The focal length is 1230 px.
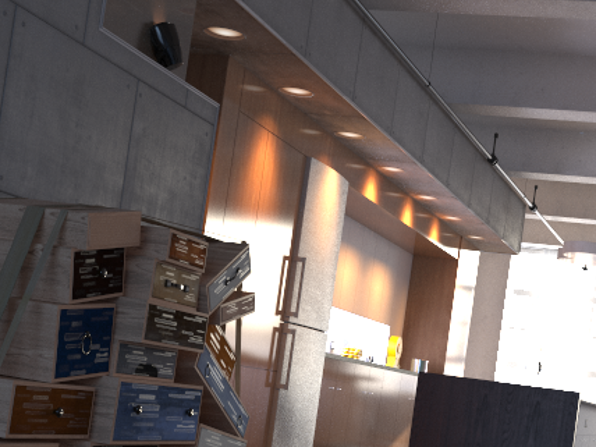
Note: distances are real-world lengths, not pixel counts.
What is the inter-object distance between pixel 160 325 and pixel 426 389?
452 cm

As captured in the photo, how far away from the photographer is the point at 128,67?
5.63 m

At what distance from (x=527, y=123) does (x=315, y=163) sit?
513cm

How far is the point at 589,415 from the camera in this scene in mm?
10035

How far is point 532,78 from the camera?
11.1m

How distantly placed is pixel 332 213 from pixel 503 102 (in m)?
2.36

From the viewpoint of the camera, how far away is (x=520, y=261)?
22453mm

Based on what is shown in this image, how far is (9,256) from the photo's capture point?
13.0ft

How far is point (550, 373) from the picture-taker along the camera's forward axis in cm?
2175

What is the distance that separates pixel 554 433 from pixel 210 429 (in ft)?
12.9

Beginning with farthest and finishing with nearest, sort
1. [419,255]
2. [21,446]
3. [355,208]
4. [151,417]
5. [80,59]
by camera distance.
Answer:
[419,255]
[355,208]
[80,59]
[151,417]
[21,446]

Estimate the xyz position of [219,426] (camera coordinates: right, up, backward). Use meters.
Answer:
(-0.34, -0.86, -5.21)

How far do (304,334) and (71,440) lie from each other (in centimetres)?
526

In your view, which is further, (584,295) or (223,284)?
(584,295)

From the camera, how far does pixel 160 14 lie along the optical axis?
611 centimetres

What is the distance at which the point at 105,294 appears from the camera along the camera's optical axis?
4.18m

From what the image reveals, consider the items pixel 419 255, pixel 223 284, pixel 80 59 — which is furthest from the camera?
pixel 419 255

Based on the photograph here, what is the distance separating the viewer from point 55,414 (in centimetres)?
393

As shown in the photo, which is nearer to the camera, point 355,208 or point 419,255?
point 355,208

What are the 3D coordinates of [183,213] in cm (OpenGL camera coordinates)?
(-57, 4, -625)

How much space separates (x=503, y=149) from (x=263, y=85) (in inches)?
246

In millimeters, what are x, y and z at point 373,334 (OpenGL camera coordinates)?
(859, -1260, -13901)

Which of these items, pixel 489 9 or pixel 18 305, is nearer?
pixel 18 305
